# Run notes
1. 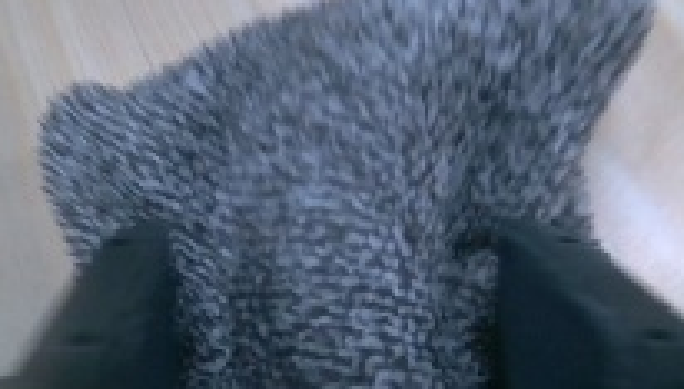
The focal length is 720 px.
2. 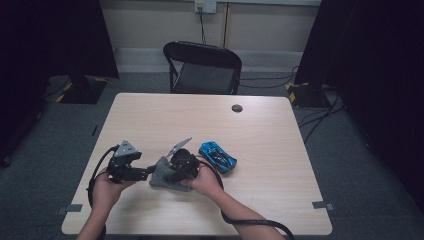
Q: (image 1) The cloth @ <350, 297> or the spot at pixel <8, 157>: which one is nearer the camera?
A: cloth @ <350, 297>
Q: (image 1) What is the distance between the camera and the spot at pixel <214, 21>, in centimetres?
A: 16.7
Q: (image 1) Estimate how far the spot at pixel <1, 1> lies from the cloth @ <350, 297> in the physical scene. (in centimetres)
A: 14.1
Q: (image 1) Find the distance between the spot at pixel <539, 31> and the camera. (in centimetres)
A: 9.5
